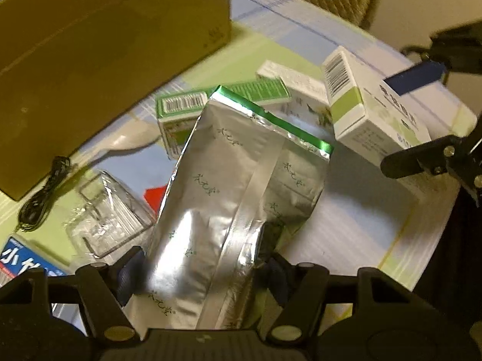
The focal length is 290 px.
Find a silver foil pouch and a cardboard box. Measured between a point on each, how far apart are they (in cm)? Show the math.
Silver foil pouch: at (247, 178), depth ≈ 13.6 cm
Cardboard box: at (37, 76), depth ≈ 20.4 cm
Gap in the image plane ≈ 18.9 cm
Depth gap = 20.4 − 13.6 = 6.8 cm
Straight-line distance = √(gap in the image plane² + depth gap²) = √(18.9² + 6.8²) = 20.1 cm
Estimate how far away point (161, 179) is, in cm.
28.4
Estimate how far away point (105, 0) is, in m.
0.406
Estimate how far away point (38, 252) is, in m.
0.230
